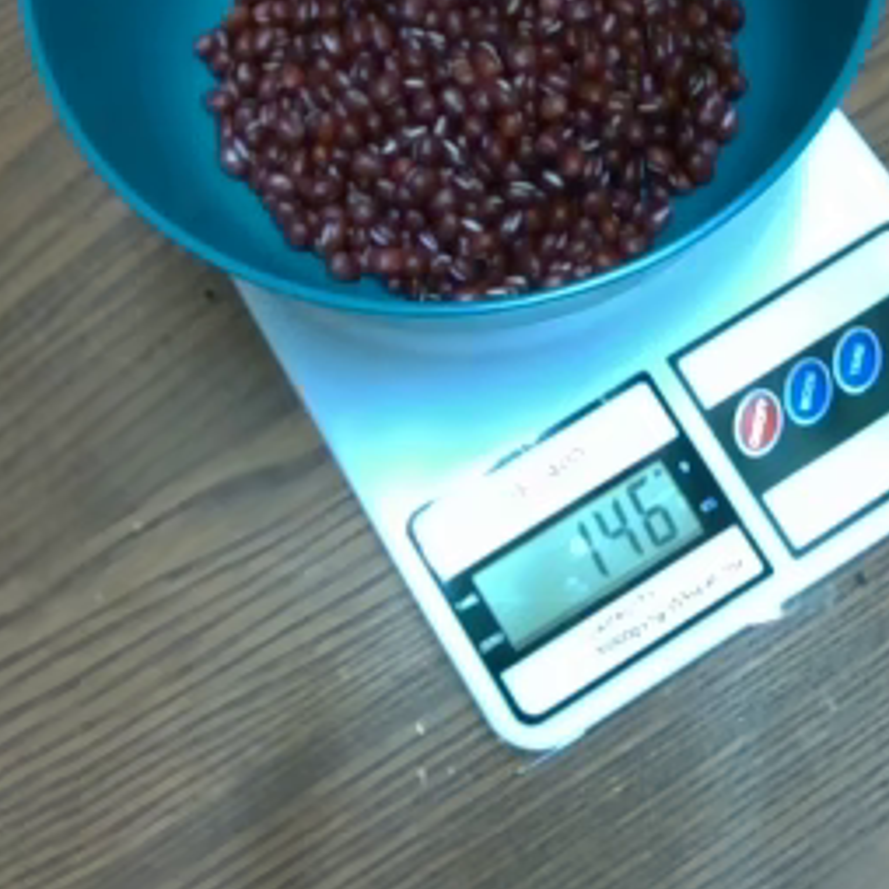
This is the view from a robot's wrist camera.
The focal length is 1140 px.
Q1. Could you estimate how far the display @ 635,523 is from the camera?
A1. It's 26.6cm away.

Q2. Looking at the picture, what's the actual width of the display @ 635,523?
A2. 2.0cm or so.

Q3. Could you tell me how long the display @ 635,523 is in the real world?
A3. Looks like 5.1cm.

